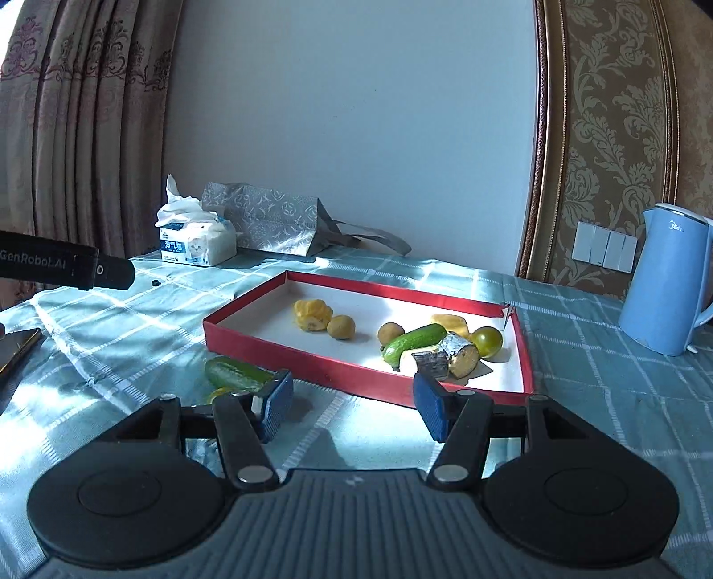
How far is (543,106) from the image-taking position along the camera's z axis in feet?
1.81

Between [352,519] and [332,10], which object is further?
[332,10]

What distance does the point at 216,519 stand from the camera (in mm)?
42

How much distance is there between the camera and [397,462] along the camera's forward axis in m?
0.21

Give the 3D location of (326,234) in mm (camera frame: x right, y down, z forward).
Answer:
(-57, -127, 678)

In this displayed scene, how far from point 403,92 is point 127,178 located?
2.995 feet

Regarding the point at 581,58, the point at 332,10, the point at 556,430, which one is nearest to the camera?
the point at 556,430

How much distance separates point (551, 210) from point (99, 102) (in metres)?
1.29

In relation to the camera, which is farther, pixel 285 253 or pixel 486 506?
pixel 285 253

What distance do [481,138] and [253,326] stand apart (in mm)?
684

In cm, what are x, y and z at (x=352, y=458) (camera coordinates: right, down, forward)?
(-0.1, 11.1, 21.1)

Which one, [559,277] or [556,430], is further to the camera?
[559,277]

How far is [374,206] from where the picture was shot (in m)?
0.86

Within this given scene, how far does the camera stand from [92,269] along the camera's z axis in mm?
113

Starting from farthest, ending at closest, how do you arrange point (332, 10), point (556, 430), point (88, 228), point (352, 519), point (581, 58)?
point (88, 228)
point (332, 10)
point (581, 58)
point (556, 430)
point (352, 519)

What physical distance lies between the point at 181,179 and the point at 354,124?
27.34 inches

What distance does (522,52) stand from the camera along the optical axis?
1.884ft

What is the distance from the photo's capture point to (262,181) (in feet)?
3.14

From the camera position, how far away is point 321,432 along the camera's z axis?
233mm

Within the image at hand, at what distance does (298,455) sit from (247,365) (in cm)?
8.8

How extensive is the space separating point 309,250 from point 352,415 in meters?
0.41

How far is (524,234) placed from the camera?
66.3 cm

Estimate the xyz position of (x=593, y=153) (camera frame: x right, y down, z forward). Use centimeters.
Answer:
(53.7, -32.1, 55.2)
